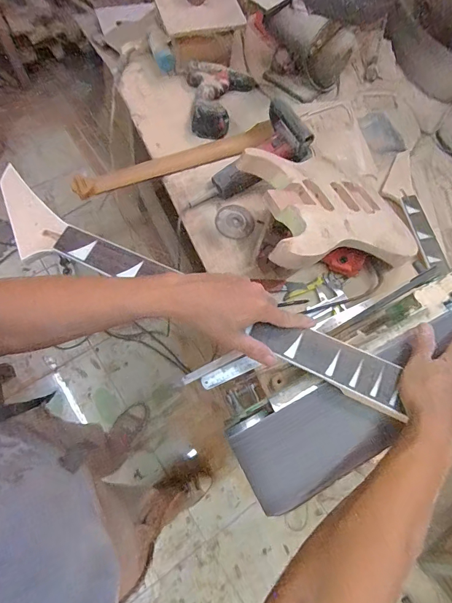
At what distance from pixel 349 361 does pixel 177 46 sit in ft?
2.965

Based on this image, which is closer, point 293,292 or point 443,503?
point 293,292

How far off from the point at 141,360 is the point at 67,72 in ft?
4.767

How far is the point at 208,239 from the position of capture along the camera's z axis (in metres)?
0.824

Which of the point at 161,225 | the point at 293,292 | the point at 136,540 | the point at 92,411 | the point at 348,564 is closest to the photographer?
the point at 348,564

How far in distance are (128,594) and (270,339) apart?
542mm

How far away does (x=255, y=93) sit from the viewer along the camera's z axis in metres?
0.972

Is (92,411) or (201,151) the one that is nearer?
(201,151)

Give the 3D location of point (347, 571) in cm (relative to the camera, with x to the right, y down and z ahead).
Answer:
(9.6, 21.4, 29.0)

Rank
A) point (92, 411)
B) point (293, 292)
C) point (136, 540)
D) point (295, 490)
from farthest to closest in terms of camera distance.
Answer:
point (92, 411)
point (293, 292)
point (136, 540)
point (295, 490)

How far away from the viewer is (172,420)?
1.347m

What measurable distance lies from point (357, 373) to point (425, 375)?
0.075 m

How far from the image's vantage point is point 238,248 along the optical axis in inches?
32.57

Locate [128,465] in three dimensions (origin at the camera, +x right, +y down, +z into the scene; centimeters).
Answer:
(-34.7, 58.1, 127.3)

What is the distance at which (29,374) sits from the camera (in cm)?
135.0

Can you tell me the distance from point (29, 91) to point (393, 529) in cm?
225.2

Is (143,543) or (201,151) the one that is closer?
(143,543)

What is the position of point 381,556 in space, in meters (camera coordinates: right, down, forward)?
(0.126, 0.207, 0.298)

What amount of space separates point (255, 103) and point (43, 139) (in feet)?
4.021

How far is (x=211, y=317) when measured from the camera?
404mm

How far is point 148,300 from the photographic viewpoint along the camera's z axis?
0.384m

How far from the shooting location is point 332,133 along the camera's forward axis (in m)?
0.984

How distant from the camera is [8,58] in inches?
67.37
